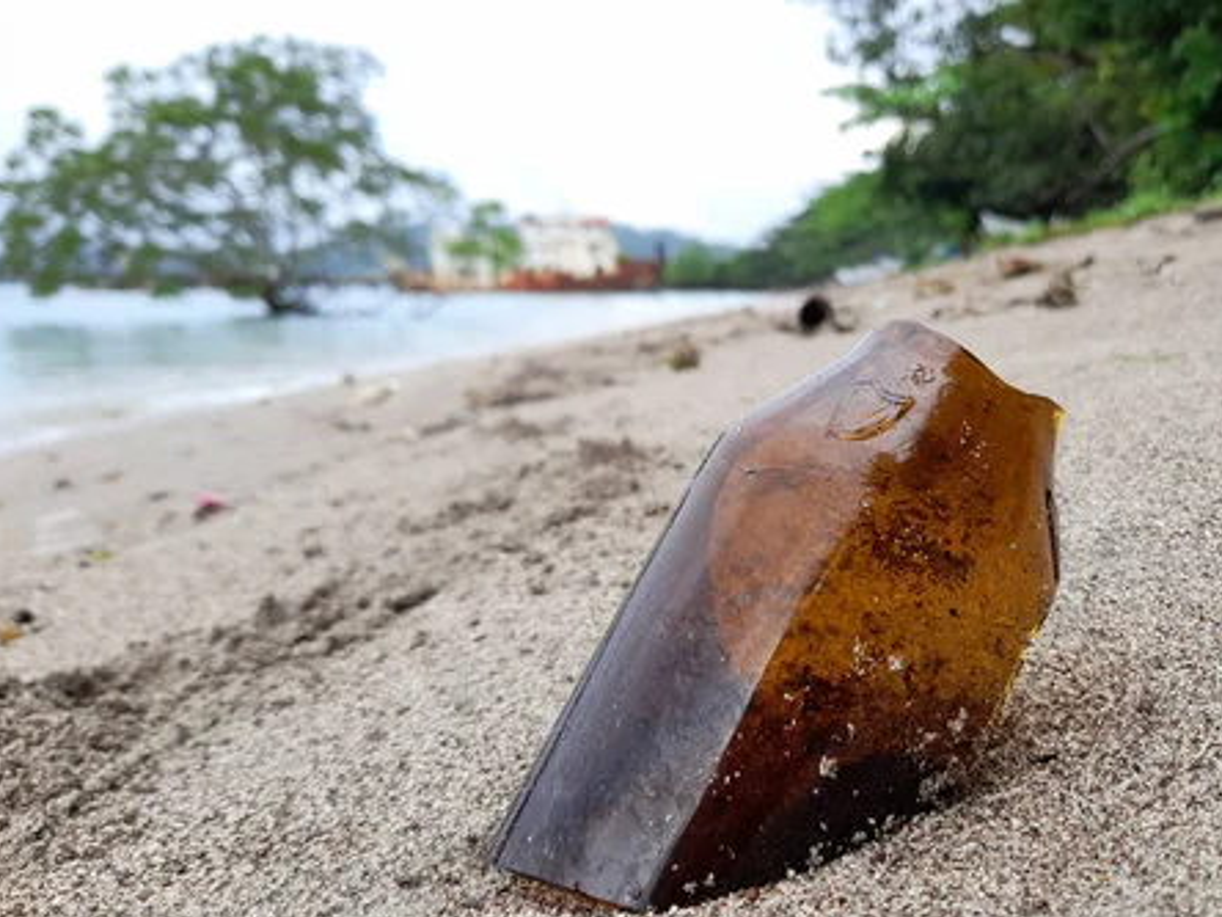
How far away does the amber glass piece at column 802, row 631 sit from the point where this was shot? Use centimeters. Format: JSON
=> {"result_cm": 22.5}
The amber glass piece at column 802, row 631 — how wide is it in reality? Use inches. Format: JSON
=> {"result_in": 2.7}
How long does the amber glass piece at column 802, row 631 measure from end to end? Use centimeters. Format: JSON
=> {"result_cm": 12.0}
